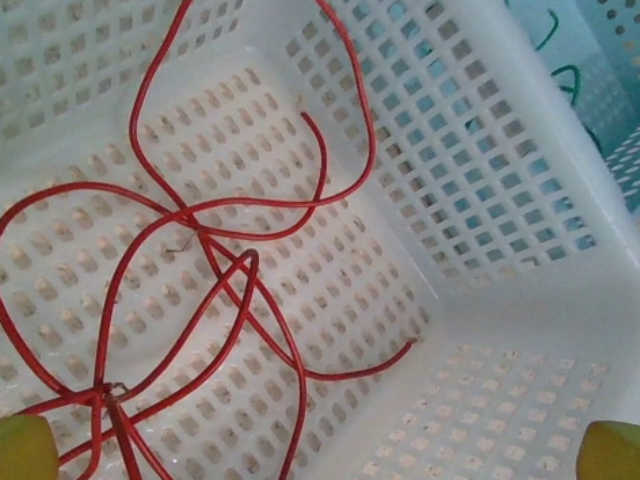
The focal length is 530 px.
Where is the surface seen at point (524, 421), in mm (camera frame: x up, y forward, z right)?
(-75, 218, 85)

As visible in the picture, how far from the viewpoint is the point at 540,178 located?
0.240 metres

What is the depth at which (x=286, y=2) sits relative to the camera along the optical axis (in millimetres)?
253

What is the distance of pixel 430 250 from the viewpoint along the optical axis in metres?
0.287

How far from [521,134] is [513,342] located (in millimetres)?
100

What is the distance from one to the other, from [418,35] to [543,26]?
24.5 cm

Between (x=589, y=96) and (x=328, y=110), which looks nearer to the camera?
(x=328, y=110)

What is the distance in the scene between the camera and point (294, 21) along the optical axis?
26.0 centimetres

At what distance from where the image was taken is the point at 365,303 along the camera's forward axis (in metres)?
0.276

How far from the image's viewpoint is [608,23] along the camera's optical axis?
451 millimetres

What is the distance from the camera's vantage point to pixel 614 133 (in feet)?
1.438

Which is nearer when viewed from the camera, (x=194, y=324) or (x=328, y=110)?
(x=194, y=324)

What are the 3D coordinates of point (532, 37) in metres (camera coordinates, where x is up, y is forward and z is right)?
(0.157, 0.416, 0.165)

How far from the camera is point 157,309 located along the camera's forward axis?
222 mm

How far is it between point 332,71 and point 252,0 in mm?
50

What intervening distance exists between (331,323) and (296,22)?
0.489 ft

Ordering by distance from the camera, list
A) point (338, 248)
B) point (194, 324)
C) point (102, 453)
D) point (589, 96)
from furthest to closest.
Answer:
point (589, 96)
point (338, 248)
point (194, 324)
point (102, 453)
